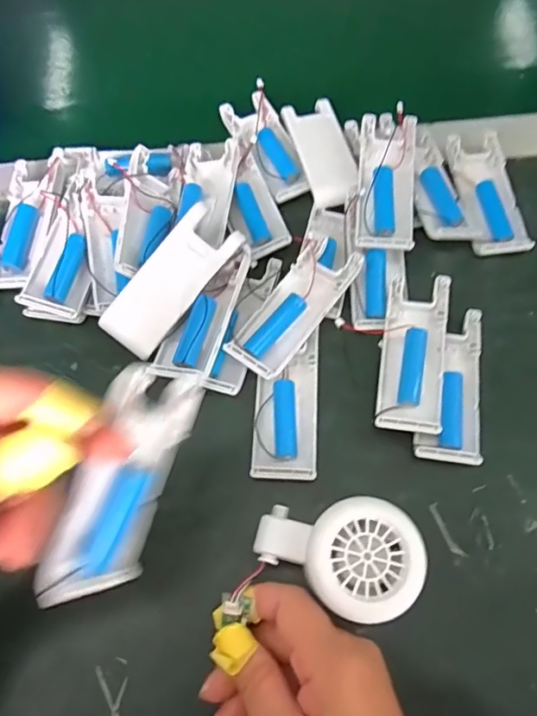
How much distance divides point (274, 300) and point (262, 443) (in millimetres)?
97

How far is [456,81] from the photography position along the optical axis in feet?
2.751

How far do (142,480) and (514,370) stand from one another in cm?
24.7

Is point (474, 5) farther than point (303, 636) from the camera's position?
Yes

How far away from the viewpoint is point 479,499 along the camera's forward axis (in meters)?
0.312

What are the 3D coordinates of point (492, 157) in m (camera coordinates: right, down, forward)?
(0.174, -0.155, 0.400)

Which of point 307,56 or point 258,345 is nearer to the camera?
point 258,345

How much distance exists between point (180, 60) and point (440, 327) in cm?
67.4

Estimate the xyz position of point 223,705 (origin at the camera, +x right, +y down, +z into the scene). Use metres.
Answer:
(-0.023, 0.175, 0.261)

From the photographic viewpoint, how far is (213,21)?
0.761 m

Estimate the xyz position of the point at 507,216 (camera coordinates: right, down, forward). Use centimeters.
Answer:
(17.6, -10.4, 38.0)

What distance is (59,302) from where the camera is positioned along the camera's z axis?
1.137ft

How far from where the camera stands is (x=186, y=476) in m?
0.321

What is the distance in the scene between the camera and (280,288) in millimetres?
353

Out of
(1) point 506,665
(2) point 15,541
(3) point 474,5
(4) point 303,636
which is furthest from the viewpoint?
(3) point 474,5

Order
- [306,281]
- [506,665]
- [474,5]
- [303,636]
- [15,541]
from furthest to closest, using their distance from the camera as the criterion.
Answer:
[474,5] → [306,281] → [506,665] → [303,636] → [15,541]

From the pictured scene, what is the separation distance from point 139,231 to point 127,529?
0.670 feet

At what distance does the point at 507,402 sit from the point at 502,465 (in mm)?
42

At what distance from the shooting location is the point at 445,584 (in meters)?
0.293

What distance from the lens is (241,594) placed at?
0.864 feet

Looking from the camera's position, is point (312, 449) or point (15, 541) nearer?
point (15, 541)

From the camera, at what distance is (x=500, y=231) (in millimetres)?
376

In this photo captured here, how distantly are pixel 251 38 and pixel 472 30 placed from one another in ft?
1.121
